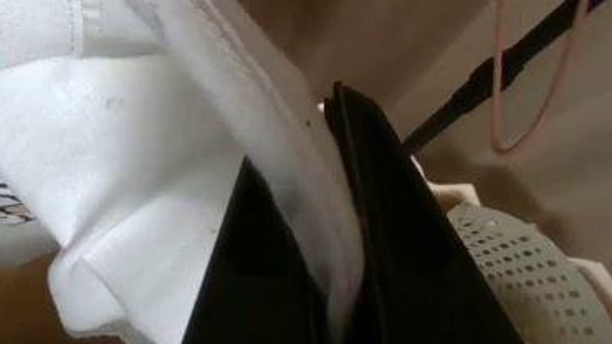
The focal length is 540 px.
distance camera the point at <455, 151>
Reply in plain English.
The point at <455, 151> has a depth from the camera of 1.212 metres.

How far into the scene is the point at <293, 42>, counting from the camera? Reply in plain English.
The image puts the point at <293, 42> at a depth of 1.131 metres.

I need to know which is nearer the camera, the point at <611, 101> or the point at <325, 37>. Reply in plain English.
Between the point at <611, 101> and the point at <325, 37>, the one that comes first in depth is the point at <611, 101>.

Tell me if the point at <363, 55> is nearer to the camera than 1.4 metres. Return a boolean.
true

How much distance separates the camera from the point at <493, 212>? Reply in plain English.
The camera sees the point at <493, 212> at a depth of 1.045 metres.

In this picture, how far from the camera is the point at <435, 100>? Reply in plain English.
The image puts the point at <435, 100> at a depth of 1.016 metres.

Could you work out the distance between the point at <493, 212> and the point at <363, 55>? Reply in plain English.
The actual distance between the point at <493, 212> and the point at <363, 55> is close to 0.392 metres.

